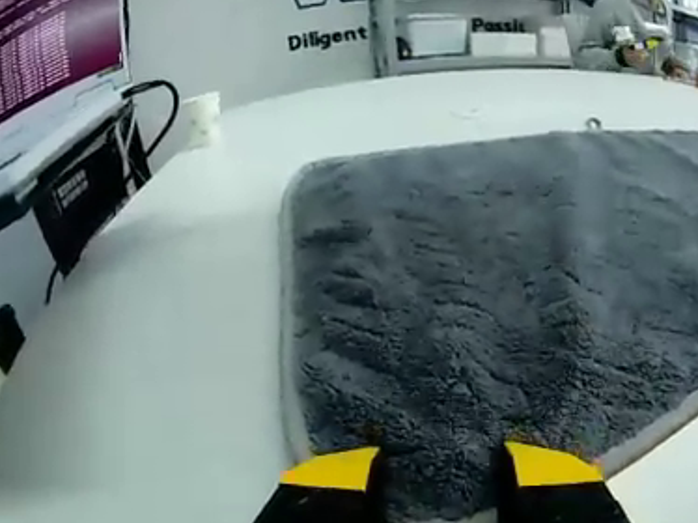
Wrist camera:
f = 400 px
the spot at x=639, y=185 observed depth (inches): 9.9
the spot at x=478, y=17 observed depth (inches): 92.6
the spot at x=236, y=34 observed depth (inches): 88.6
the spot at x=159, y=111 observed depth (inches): 91.2
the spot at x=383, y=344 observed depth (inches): 6.5
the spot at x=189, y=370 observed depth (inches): 7.2
